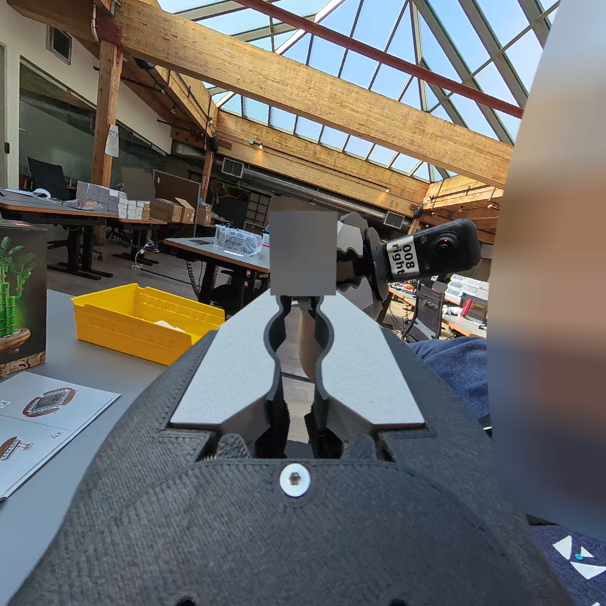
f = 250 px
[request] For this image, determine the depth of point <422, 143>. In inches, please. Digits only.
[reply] 161.8
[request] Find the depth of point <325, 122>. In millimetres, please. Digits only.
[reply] 4036
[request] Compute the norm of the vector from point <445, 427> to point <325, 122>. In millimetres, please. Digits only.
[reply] 4929
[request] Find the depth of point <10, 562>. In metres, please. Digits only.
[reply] 0.250
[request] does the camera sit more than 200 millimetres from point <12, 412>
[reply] yes
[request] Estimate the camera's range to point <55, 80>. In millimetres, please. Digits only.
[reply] 4193
